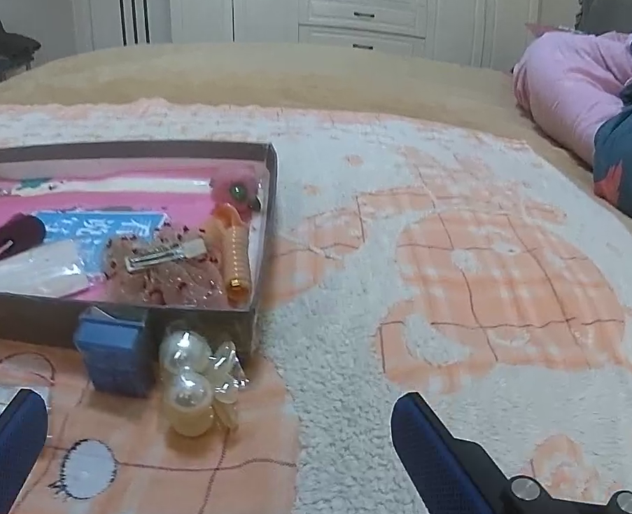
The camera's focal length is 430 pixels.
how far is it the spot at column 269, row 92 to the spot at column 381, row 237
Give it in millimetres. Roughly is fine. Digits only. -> 503
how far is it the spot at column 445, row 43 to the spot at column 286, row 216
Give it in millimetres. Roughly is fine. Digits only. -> 2593
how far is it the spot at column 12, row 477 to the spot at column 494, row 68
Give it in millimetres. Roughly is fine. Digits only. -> 2992
